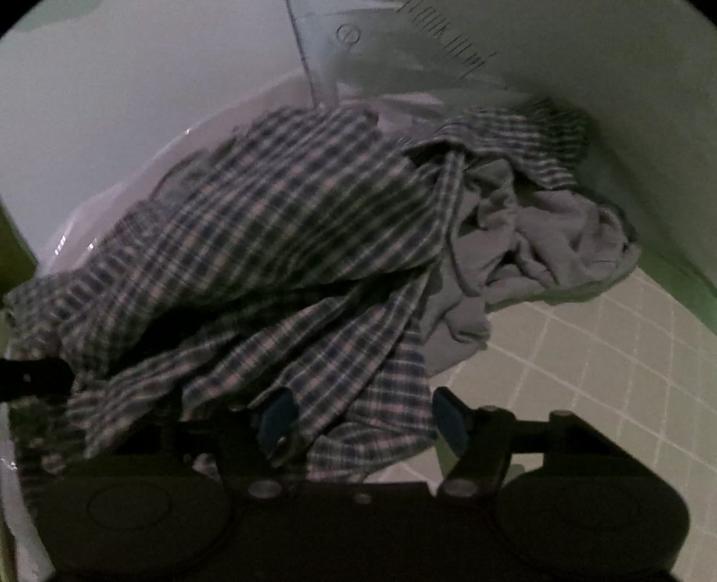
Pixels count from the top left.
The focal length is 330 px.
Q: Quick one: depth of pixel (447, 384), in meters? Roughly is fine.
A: About 0.18 meters.
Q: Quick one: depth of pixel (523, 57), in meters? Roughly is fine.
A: About 0.18 meters.
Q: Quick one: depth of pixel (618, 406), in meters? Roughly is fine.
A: About 0.16 meters.
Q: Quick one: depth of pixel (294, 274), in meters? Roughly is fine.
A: About 0.15 meters.
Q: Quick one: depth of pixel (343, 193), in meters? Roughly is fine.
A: About 0.13 meters.
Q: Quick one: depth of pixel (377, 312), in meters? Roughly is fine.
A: About 0.17 meters.
